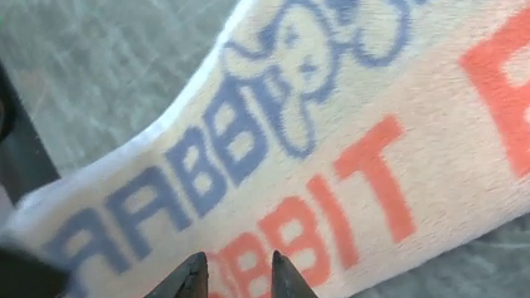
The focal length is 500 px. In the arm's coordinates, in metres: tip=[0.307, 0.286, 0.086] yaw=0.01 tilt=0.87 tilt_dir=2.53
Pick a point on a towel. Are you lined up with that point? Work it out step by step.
Towel: pixel (423, 69)
Where the gripper would land if it went straight down: (359, 204)
Gap right in the picture ≈ 0.020 m
Gap up in the picture ≈ 0.053 m
Picture right, in the arm's axes = (cos(yaw), sin(yaw)) = (cos(0.01), sin(0.01)) = (1.000, 0.010)
Picture up, in the arm's axes = (-sin(yaw), cos(yaw)) = (-0.010, 1.000)
Move = gap right · picture right + gap up · picture up = 0.020 · (1.000, 0.010) + 0.053 · (-0.010, 1.000) = (0.019, 0.053) m
Target = tip + move = (0.307, 0.286) + (0.019, 0.053) = (0.326, 0.339) m
Length of the move = √(0.019² + 0.053²) = 0.056 m
Lined up (within 0.02 m)? 0.056 ≥ 0.02, so no
